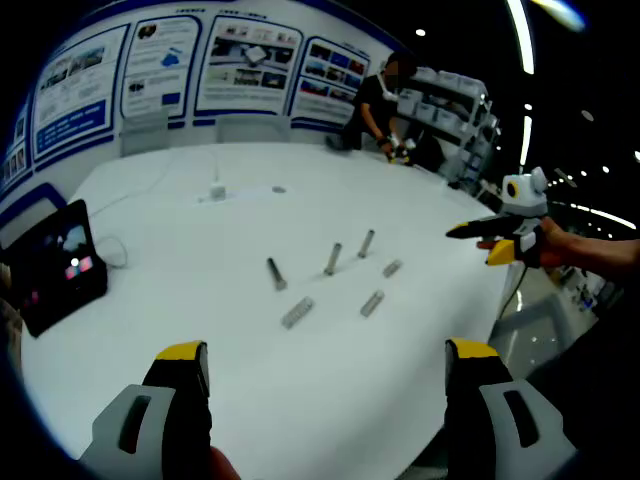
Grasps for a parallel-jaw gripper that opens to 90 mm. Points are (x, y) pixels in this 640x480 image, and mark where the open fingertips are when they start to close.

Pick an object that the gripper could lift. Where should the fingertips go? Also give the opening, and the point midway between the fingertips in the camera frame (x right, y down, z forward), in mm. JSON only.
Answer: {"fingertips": [[264, 276], [284, 272]], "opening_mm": 32, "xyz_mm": [-73, 44, 310]}

